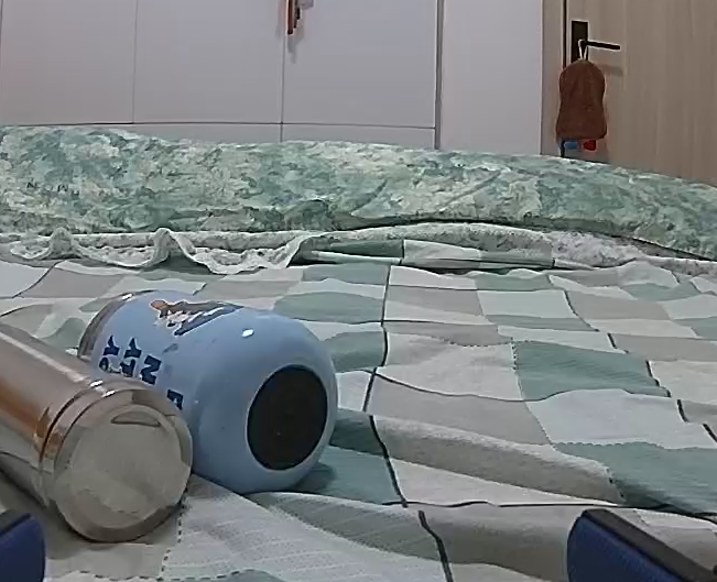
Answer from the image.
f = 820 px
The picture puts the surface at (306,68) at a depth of 227.6 cm.
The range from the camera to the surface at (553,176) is 117.8 cm.
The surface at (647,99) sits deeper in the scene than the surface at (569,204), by 117.2 cm.
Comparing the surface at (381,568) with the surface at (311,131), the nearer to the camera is the surface at (381,568).
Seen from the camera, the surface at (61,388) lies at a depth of 30.5 cm.
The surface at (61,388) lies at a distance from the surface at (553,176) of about 98.2 cm.
